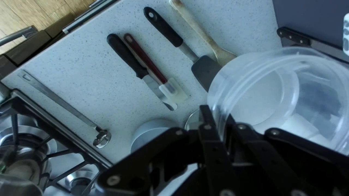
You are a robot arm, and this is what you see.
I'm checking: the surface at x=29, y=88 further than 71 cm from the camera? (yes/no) No
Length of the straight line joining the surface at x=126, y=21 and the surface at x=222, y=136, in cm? Roughly 40.6 cm
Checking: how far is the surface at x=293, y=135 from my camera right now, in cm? Roughly 11.9 cm
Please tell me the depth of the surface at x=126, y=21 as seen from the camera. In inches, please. Roughly 18.2 in
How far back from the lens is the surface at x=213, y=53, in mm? Roughly 549 mm
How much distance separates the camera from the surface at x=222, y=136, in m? Roughly 0.147 m
